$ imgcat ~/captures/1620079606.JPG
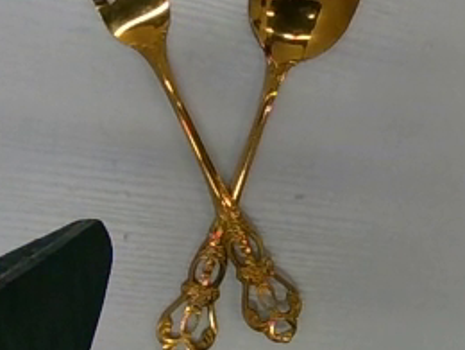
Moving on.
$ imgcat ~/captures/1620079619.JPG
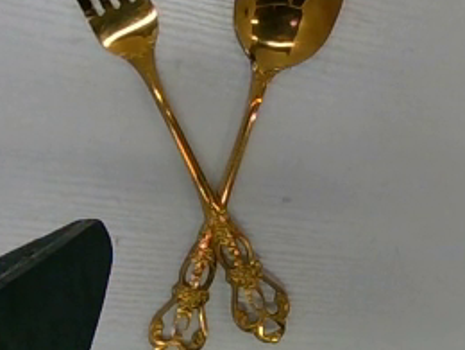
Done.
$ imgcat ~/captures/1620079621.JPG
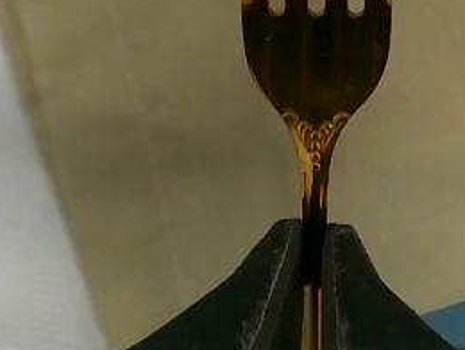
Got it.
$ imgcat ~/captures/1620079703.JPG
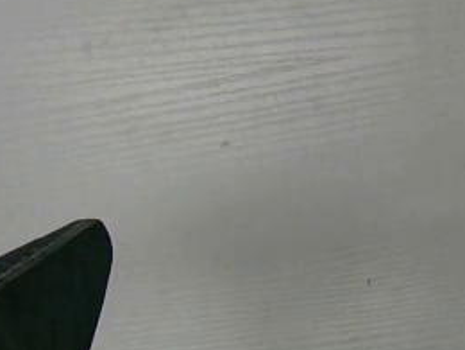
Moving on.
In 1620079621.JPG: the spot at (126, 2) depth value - 16 centimetres.
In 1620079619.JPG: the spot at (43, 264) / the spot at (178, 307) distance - 20 centimetres.
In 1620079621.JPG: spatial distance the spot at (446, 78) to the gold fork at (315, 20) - 8 centimetres.
